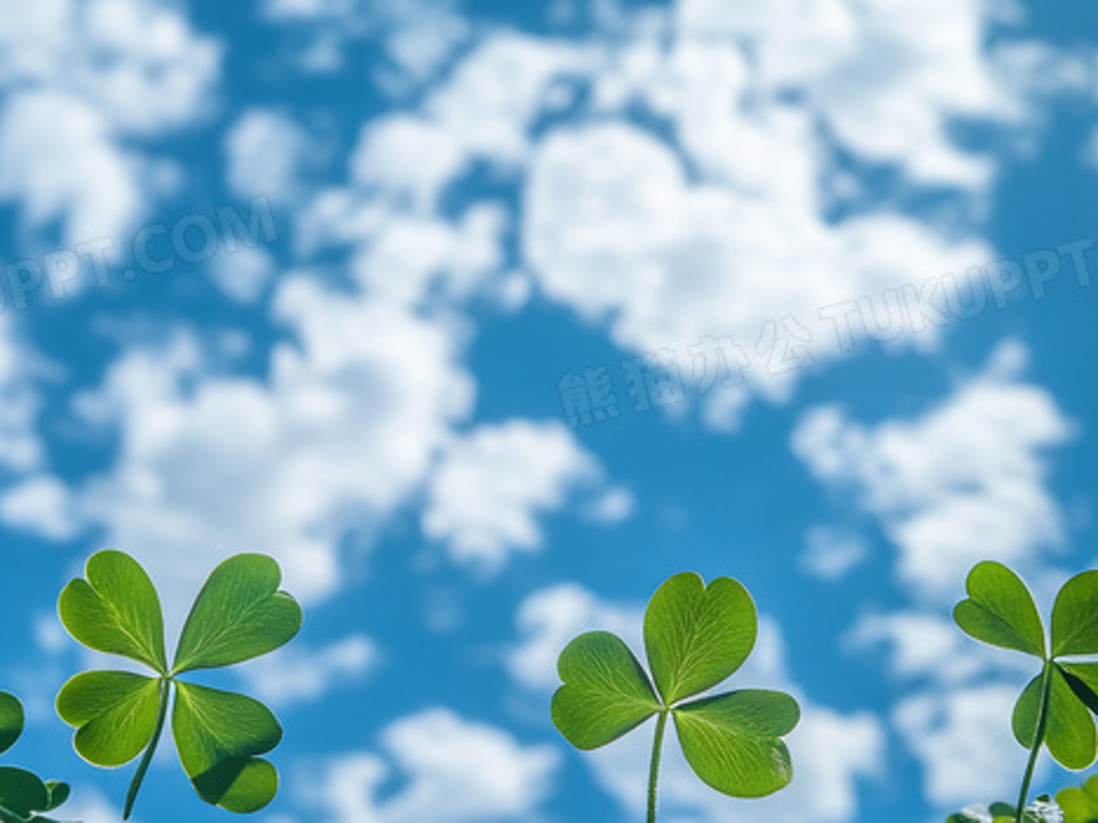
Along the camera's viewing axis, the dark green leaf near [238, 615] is 17.6 cm out.
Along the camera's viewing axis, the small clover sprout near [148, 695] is 18.0 cm out.
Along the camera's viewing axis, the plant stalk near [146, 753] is 14.3 cm out.
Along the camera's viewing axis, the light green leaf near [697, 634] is 15.2 cm out.
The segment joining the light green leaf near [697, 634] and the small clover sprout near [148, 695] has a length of 7.8 cm.
